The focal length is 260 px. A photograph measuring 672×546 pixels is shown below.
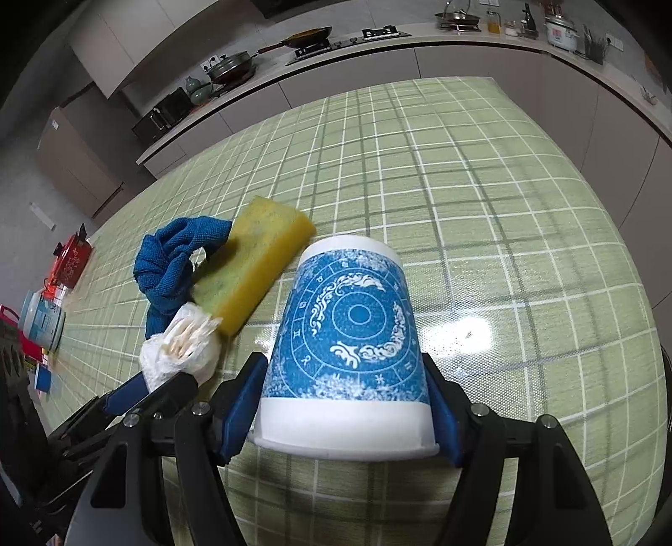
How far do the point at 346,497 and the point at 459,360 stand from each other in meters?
0.091

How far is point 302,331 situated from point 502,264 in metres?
0.120

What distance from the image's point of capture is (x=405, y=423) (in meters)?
0.071

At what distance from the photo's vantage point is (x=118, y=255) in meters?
0.349

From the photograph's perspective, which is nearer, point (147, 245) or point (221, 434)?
point (221, 434)

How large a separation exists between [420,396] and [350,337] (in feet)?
0.105

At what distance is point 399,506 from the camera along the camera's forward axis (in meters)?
0.089

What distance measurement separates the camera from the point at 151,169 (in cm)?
154.3

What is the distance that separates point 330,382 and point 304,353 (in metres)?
0.015

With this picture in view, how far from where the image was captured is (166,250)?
0.535ft

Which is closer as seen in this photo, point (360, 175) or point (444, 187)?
point (444, 187)

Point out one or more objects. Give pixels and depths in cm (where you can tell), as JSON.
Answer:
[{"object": "blue-and-white paper cup", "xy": [349, 348], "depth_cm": 8.3}, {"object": "jar", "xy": [41, 324]}]

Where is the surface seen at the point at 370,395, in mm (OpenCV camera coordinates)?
(10, 32, 74)

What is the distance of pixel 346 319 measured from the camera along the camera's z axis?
3.51 inches

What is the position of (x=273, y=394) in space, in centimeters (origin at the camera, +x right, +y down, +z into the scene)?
(-2.3, 3.7, 8.3)

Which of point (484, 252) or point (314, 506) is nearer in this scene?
point (314, 506)

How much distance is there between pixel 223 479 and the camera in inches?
4.60

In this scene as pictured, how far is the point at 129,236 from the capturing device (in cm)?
36.2
